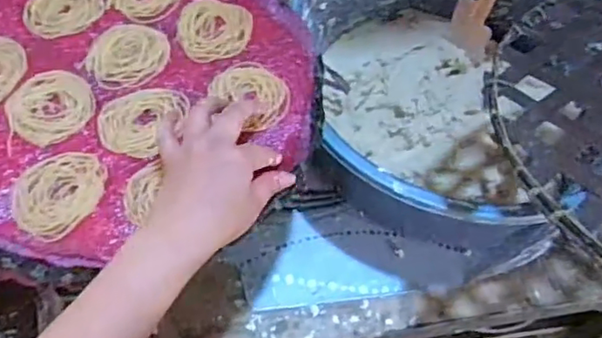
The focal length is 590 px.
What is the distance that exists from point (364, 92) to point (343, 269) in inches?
9.42

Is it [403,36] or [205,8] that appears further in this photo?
[403,36]

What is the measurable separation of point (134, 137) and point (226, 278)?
0.249 metres

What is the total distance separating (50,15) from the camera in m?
0.570

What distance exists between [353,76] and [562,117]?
1.255ft

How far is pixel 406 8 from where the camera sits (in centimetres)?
83.9

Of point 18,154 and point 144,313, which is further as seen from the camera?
point 18,154

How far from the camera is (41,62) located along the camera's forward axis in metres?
0.544

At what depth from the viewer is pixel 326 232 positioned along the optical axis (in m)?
0.751

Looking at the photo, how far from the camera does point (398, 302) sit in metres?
0.696

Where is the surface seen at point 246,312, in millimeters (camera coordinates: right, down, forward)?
(-62, 158, 687)

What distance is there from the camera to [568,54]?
0.502 meters

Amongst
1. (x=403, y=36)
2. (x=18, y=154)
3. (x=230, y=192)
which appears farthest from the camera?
(x=403, y=36)

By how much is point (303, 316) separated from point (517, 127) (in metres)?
0.354

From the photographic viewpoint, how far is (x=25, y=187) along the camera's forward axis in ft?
1.580

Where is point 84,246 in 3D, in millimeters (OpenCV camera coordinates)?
(-167, 58, 462)

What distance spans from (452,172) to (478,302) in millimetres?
154

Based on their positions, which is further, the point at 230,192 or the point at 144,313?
the point at 230,192

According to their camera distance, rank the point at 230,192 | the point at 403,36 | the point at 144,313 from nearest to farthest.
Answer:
the point at 144,313 → the point at 230,192 → the point at 403,36

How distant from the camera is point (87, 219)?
47.1 cm

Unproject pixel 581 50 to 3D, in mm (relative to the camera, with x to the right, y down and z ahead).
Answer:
(239, -103, 502)

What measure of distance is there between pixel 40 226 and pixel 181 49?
202 mm

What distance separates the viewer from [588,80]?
47.4 centimetres
